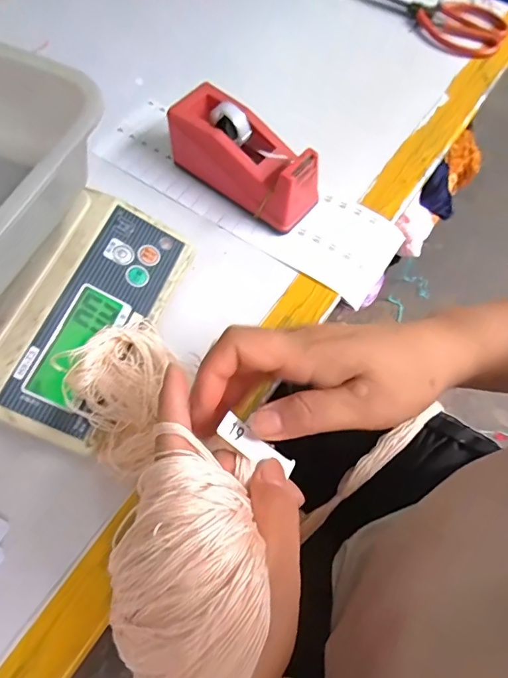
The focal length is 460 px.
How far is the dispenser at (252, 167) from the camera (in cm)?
44.2
